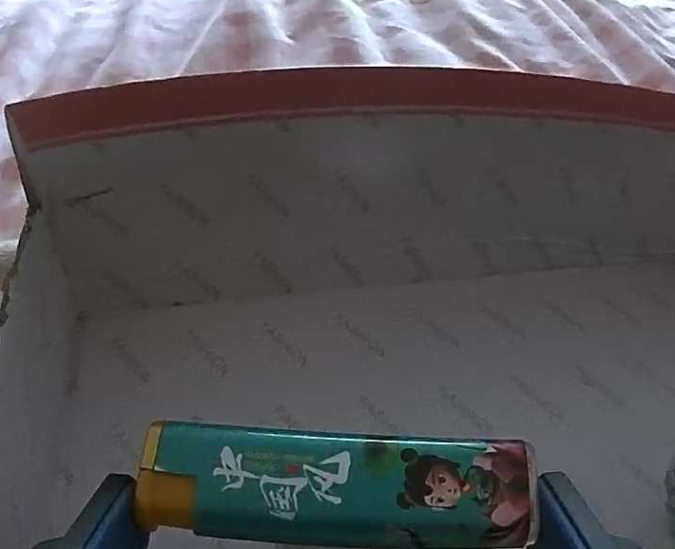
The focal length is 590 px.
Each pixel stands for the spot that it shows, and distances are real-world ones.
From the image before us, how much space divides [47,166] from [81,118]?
20mm

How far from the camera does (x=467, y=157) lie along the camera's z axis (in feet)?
0.610

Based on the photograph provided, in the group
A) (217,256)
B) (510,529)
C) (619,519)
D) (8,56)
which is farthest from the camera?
(8,56)

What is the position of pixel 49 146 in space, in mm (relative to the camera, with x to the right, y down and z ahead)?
(-82, -38, 151)

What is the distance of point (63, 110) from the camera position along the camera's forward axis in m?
0.145

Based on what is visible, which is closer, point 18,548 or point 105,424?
point 18,548

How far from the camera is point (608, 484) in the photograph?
168 millimetres

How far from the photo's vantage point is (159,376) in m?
0.188

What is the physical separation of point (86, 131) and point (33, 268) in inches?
1.75

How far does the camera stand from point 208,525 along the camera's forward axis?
0.102 meters

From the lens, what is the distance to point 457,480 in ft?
0.348

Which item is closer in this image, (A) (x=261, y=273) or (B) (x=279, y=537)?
(B) (x=279, y=537)

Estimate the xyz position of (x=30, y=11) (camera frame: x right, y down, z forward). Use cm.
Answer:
(-24.1, -21.3, 38.5)

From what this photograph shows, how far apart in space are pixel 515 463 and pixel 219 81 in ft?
0.396

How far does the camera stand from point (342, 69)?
0.514 ft

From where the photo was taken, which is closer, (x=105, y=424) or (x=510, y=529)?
(x=510, y=529)

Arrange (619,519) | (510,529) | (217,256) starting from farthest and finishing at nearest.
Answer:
(217,256), (619,519), (510,529)

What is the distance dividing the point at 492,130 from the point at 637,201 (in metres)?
0.079

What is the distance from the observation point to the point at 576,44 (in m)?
0.384

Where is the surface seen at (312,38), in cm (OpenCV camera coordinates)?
(-1.6, -15.3, 35.7)

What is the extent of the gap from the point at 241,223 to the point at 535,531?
13.2 cm

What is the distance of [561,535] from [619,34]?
0.446 metres

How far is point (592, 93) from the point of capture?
0.172 metres
